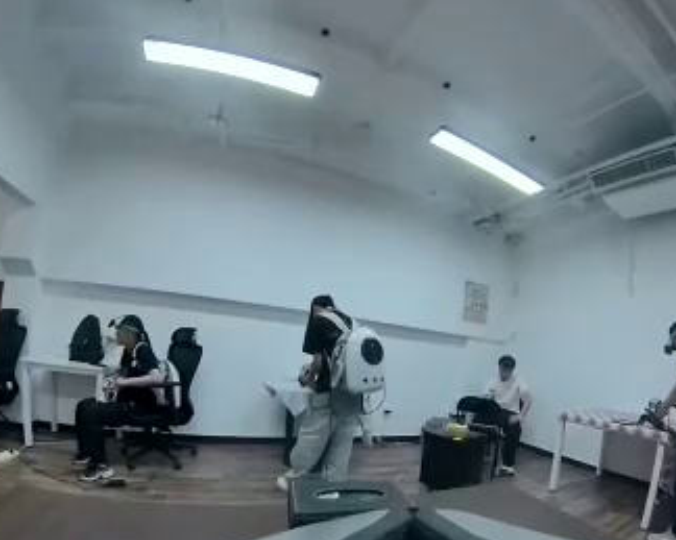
How much distance separates the camera from the black box located at (345, 501) (cm)? Number only.
Answer: 47
What distance is there between the point at (537, 367) and the black box located at (345, 501) (cm)? Number only.
Answer: 440
I want to know how far the point at (664, 513) is from the camera. (in cm) Number only.
Answer: 124
Compute the depth of the point at (639, 282) in camera coordinates. (in cm) Number only.
Answer: 267
Quick one: depth of the point at (443, 447) (cm)? Number only.
Answer: 234
which one closer to camera, the point at (624, 236) or the point at (537, 367)?
Answer: point at (624, 236)
